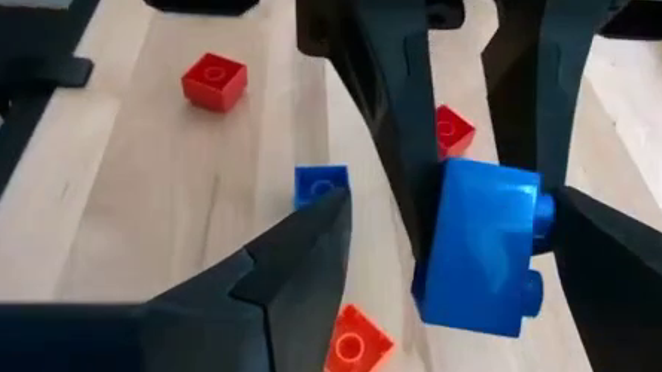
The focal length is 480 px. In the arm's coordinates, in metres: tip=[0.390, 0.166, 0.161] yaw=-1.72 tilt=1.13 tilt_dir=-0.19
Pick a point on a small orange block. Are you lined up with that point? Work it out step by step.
Small orange block: at (360, 347)
Going straight down, the gripper lands at: (451, 203)
Error right in the image ~ -0.017 m
Error up in the image ~ 0.019 m (measured parallel to the ground, though from here the point appears below the landing spot)
Image right, in the arm's axes = (cos(yaw), sin(yaw)) = (cos(-1.72), sin(-1.72)) = (-0.149, -0.989)
Image up, in the arm's axes = (-sin(yaw), cos(yaw)) = (0.989, -0.149)
Move = error right * image right + error up * image up = -0.017 * (-0.149, -0.989) + 0.019 * (0.989, -0.149) = (0.021, 0.014) m
Target = tip + move = (0.390, 0.166) + (0.021, 0.014) = (0.411, 0.180) m
Length of the move = sqrt(0.021**2 + 0.014**2) = 0.025 m
Lined up (within 0.02 m)? 0.025 >= 0.02, so no
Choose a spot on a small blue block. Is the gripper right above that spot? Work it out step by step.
Small blue block: at (317, 177)
Going straight down, the gripper lands at: (451, 203)
Error right in the image ~ -0.050 m
Error up in the image ~ 0.115 m
Image right, in the arm's axes = (cos(yaw), sin(yaw)) = (cos(-1.72), sin(-1.72)) = (-0.149, -0.989)
Image up, in the arm's axes = (-sin(yaw), cos(yaw)) = (0.989, -0.149)
Move = error right * image right + error up * image up = -0.050 * (-0.149, -0.989) + 0.115 * (0.989, -0.149) = (0.121, 0.032) m
Target = tip + move = (0.390, 0.166) + (0.121, 0.032) = (0.511, 0.198) m
Length of the move = sqrt(0.121**2 + 0.032**2) = 0.125 m
Lined up (within 0.02 m)? 0.125 >= 0.02, so no
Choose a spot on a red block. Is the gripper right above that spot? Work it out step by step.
Red block: at (214, 79)
Going straight down, the gripper lands at: (451, 203)
Error right in the image ~ -0.128 m
Error up in the image ~ 0.188 m
Image right, in the arm's axes = (cos(yaw), sin(yaw)) = (cos(-1.72), sin(-1.72)) = (-0.149, -0.989)
Image up, in the arm's axes = (-sin(yaw), cos(yaw)) = (0.989, -0.149)
Move = error right * image right + error up * image up = -0.128 * (-0.149, -0.989) + 0.188 * (0.989, -0.149) = (0.205, 0.099) m
Target = tip + move = (0.390, 0.166) + (0.205, 0.099) = (0.595, 0.265) m
Length of the move = sqrt(0.205**2 + 0.099**2) = 0.228 m
Lined up (within 0.02 m)? 0.228 >= 0.02, so no
